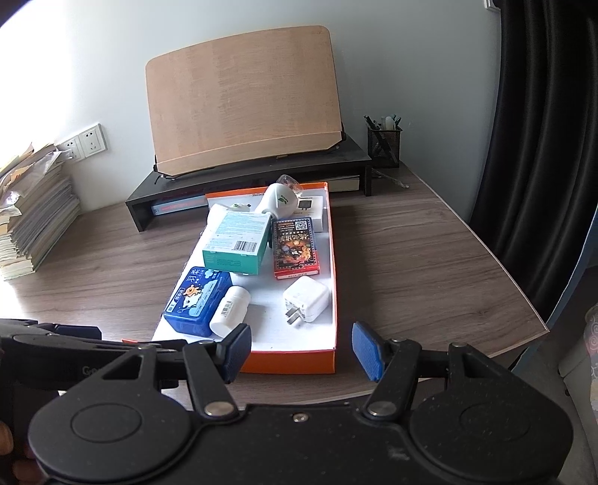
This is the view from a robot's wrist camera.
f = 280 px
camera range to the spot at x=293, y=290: 307mm
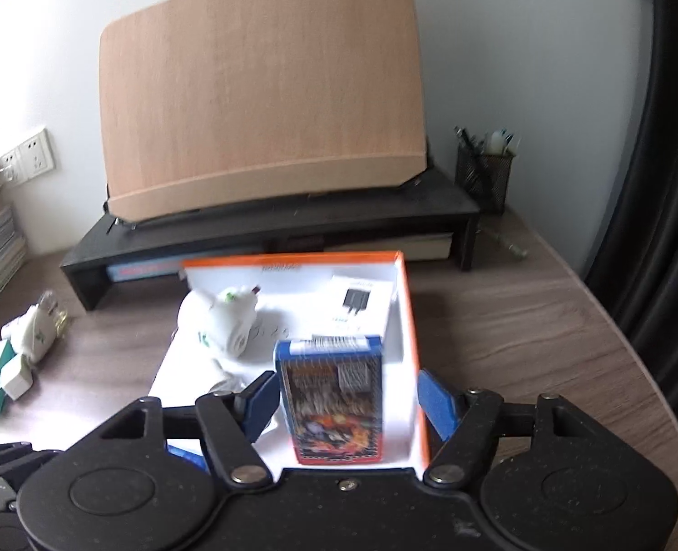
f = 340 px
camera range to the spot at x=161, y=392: 254mm
